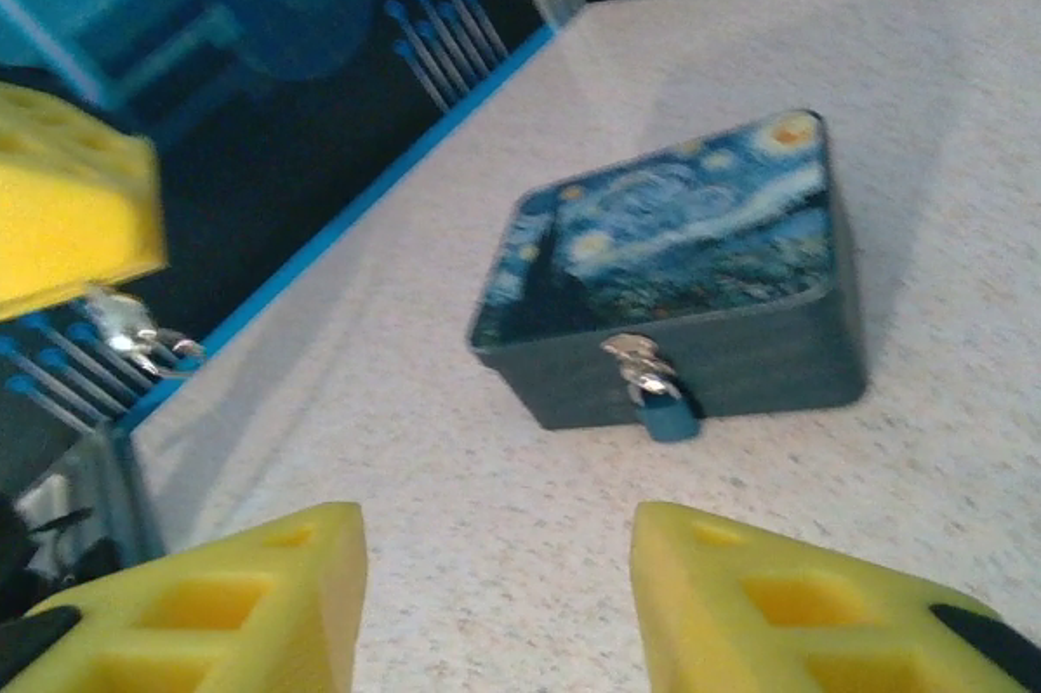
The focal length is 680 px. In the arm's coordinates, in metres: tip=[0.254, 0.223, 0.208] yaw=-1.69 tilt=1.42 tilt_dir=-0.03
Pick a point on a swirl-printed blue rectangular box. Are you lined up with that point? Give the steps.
Swirl-printed blue rectangular box: at (676, 231)
Going straight down, the gripper lands: below the image
Gap right in the image ≈ 0.032 m
Gap up in the image ≈ 0.217 m
Image right, in the arm's axes = (cos(yaw), sin(yaw)) = (cos(-1.69), sin(-1.69)) = (-0.119, -0.993)
Image up, in the arm's axes = (-sin(yaw), cos(yaw)) = (0.993, -0.119)
Move = gap right · image right + gap up · image up = 0.032 · (-0.119, -0.993) + 0.217 · (0.993, -0.119) = (0.212, -0.058) m
Target = tip + move = (0.254, 0.223) + (0.212, -0.058) = (0.466, 0.165) m
Distance to move = √(0.212² + (-0.058)²) = 0.220 m
Lined up (within 0.02 m)? 0.220 ≥ 0.02, so no
